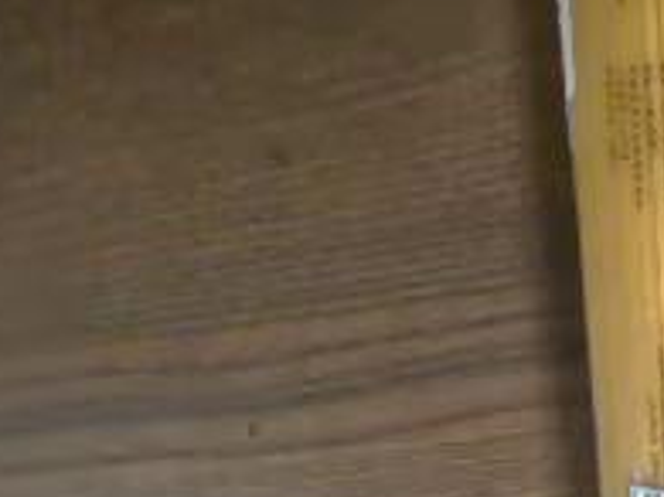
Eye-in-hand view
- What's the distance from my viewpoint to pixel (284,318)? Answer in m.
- Approximately 0.238 m.
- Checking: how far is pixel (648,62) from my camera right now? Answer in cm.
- The depth is 17.3 cm.
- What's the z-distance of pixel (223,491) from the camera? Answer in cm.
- Somewhere near 25.0 cm.
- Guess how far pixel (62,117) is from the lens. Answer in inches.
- Maybe 9.8 in.
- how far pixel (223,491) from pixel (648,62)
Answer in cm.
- Estimated: 13.6 cm.
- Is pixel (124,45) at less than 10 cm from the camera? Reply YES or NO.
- NO
